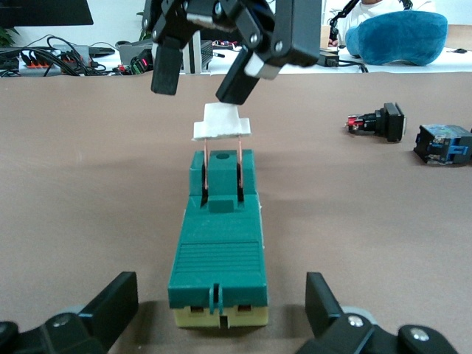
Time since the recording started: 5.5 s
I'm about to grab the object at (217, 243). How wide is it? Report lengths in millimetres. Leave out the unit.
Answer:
42
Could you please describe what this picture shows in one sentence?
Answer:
Black robotic grippers surround a green and cream device with a white piece at its far end on a brown tabletop, with cables and other items in the background.
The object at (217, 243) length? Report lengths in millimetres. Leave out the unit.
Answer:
100
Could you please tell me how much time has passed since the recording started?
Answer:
5.5 seconds have passed since the recording started.
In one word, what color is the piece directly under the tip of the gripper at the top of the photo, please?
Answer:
White
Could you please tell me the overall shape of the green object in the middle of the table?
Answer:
Long and roughly rectangular
